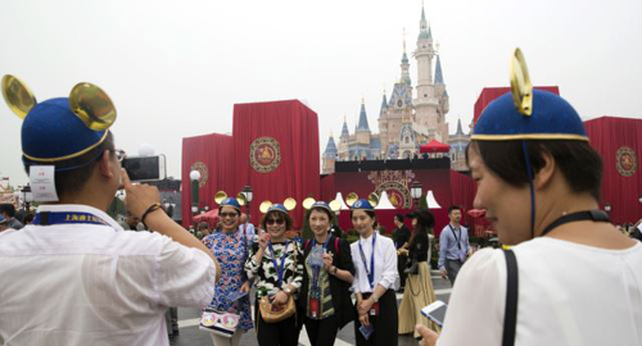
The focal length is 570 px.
The real width of the woman's mickey ear hat at (528, 113) is roughly 0.6 ft.
Between the lanyard at (67, 218) and the woman's mickey ear hat at (528, 113), the object deeper in the scene is the lanyard.
To grasp the smartphone at (145, 168), the gripper must open about 0.2 ft.
In camera coordinates, the smartphone at (145, 168) has a depth of 4.5 ft.
